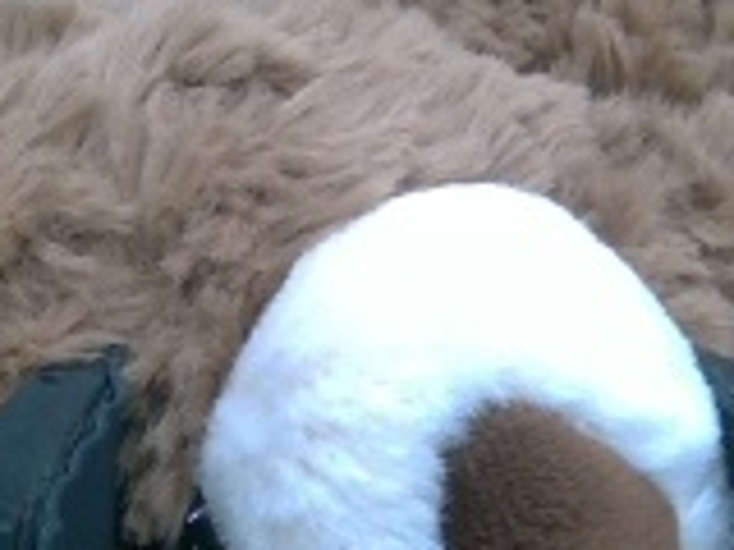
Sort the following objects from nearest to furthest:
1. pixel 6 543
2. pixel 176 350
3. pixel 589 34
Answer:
1. pixel 6 543
2. pixel 176 350
3. pixel 589 34

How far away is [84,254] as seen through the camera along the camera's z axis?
0.100 metres

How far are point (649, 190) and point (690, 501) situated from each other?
0.037 metres

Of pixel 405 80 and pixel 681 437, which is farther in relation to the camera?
pixel 405 80

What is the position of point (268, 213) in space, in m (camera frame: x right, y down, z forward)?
(-0.010, -0.006, 0.099)

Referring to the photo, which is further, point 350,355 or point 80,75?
point 80,75

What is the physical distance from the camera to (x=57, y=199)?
100 millimetres

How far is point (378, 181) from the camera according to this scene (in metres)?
0.101

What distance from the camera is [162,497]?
92 mm

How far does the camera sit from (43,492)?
2.84 inches

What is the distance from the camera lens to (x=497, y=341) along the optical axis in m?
0.079

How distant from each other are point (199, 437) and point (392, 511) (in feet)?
0.087

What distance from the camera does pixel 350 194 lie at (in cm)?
10.0

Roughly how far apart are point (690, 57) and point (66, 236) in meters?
0.071

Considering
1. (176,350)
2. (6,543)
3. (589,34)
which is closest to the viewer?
(6,543)

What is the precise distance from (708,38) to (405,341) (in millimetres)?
62

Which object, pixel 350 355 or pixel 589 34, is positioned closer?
pixel 350 355

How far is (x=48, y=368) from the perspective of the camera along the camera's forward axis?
0.094 metres

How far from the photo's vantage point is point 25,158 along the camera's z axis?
4.01 inches

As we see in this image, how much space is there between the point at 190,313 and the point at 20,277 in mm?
18

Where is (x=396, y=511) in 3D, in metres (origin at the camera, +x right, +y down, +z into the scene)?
(0.002, 0.018, 0.075)

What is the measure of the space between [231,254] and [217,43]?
2.5cm

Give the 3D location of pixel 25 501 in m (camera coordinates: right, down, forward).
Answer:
(-0.025, 0.017, 0.070)
